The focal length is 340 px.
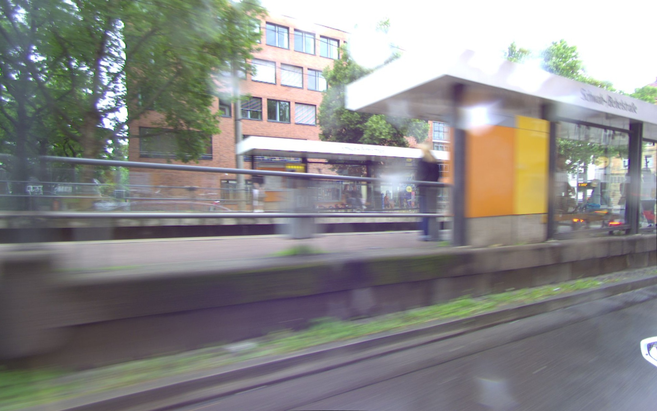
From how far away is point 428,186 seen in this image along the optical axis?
5.48 meters

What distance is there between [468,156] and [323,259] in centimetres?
267

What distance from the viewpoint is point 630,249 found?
7.50 m

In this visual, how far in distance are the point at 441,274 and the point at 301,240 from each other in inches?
80.7

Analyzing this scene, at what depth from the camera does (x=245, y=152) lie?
43.0 ft

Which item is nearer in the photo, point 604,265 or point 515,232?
point 515,232

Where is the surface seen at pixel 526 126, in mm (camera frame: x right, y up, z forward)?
(3280, 1315, 5640)

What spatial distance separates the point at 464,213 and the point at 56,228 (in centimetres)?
476

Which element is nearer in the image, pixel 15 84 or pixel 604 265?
pixel 15 84

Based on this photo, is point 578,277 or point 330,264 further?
point 578,277

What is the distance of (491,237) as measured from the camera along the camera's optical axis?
208 inches

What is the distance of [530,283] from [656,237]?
203 inches

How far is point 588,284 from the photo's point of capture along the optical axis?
612cm

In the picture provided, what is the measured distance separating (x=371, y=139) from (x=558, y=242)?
15066 millimetres

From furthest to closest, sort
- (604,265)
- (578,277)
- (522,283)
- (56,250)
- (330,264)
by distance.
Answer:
(604,265) → (578,277) → (522,283) → (56,250) → (330,264)

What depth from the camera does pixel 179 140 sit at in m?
21.9

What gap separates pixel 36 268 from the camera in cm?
251

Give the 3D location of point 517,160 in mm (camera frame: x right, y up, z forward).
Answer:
(3081, 760, 5566)

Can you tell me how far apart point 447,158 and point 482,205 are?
35.2 inches

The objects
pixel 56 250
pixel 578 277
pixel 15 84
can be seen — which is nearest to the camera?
pixel 15 84

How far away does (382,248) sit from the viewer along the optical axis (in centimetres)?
512

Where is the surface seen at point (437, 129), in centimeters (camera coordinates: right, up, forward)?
(166, 118, 526)

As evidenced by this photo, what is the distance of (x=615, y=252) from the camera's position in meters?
7.10
